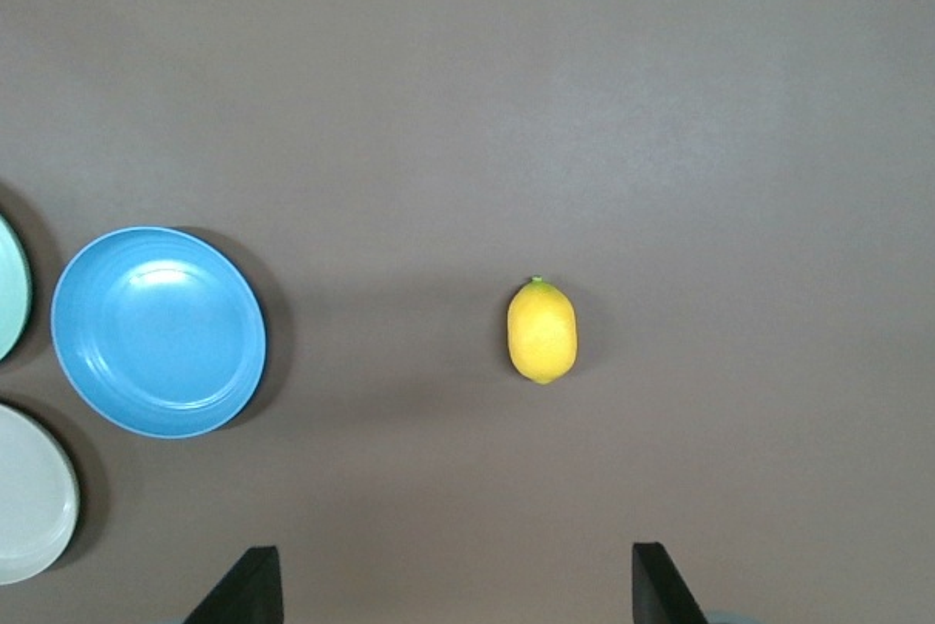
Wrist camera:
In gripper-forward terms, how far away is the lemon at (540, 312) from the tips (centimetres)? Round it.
35

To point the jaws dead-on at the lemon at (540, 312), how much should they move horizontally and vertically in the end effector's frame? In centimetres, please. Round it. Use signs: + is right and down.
[5, -4]

